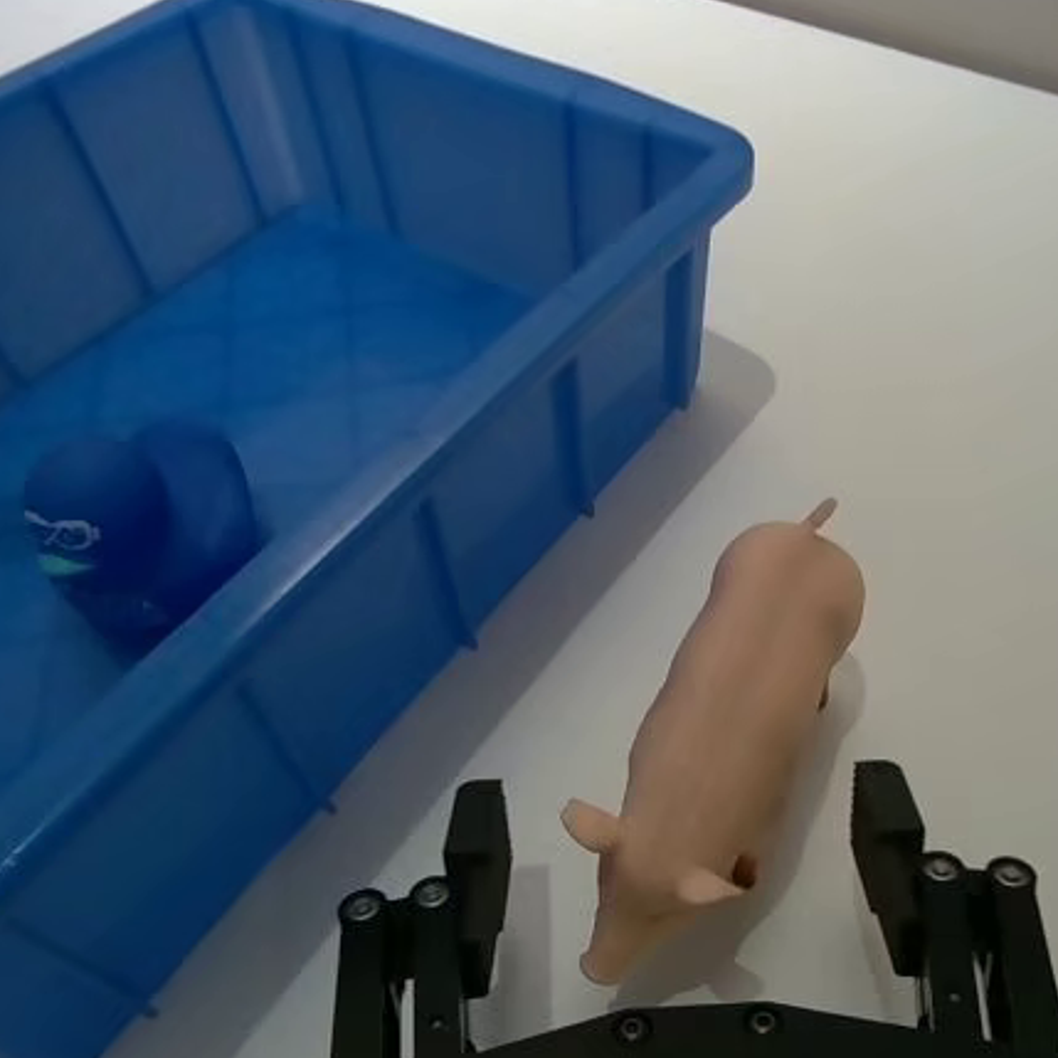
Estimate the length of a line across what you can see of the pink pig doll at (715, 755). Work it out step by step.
Actual span ≈ 9.1 cm
Opposite edges: (582, 969), (843, 550)
Apparent span = √((843 − 582)² + (969 − 550)²) = 494 px
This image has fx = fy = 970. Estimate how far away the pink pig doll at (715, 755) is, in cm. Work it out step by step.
Depth = focal length × actual span ÷ apparent span = 970 × 9.1 ÷ 494 = 17.9 cm
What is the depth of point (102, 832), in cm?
14.5
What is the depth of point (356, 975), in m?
0.136
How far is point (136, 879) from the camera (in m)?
0.158
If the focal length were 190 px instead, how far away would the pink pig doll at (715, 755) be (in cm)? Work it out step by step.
Depth = focal length × actual span ÷ apparent span = 190 × 9.1 ÷ 494 = 3.5 cm
